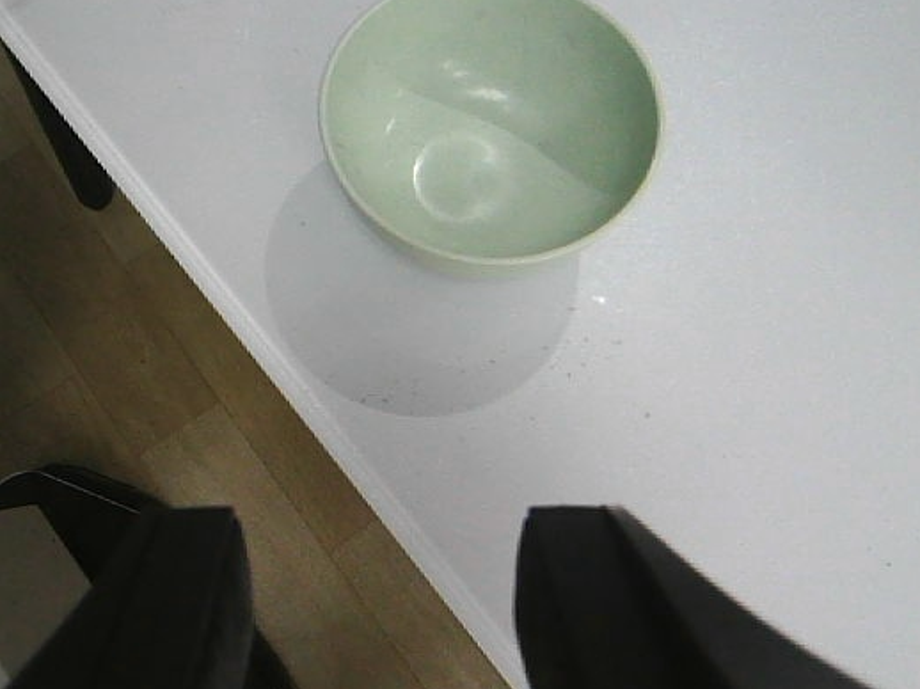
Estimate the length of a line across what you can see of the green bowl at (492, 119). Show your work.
Physical span: about 13.1 cm
Edges: (320, 119), (658, 119)
Apparent span = 658 - 320 = 338 px
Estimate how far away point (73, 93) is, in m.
0.417
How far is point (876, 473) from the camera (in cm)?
35.9
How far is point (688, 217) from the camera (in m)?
0.398
